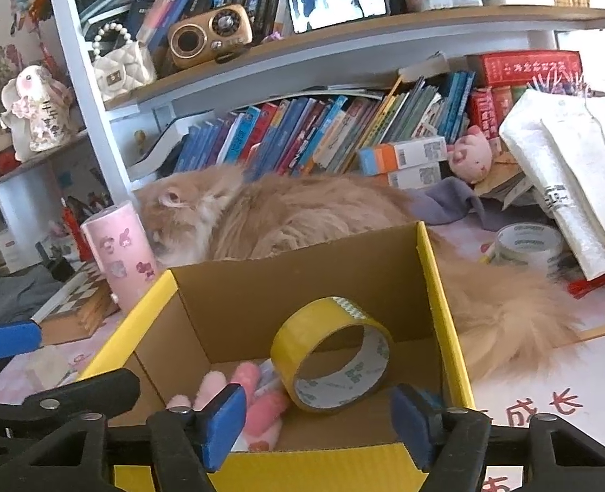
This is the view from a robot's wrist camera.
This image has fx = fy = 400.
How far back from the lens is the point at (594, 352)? 27.2 centimetres.
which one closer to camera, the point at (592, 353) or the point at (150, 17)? The point at (592, 353).
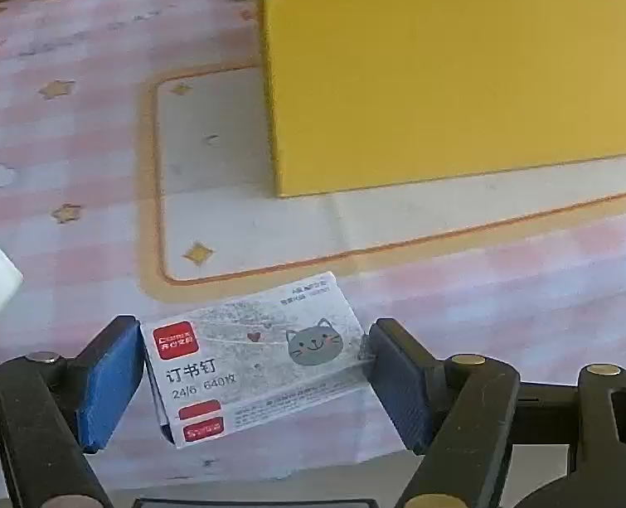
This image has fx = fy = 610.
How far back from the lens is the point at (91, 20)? 48.6 centimetres.
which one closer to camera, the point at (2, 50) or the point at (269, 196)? The point at (269, 196).
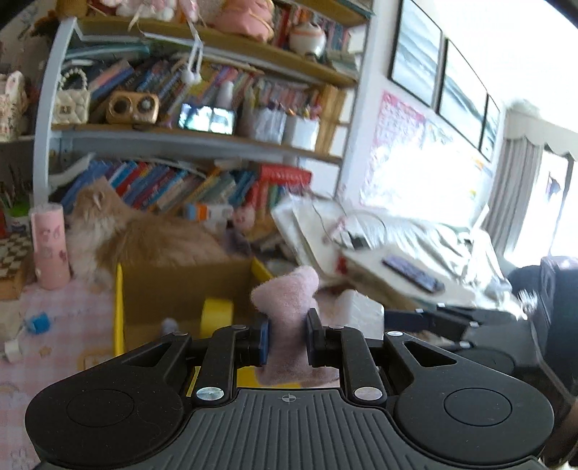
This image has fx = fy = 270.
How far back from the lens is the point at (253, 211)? 83.1 centimetres.
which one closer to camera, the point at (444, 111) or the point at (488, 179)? The point at (444, 111).
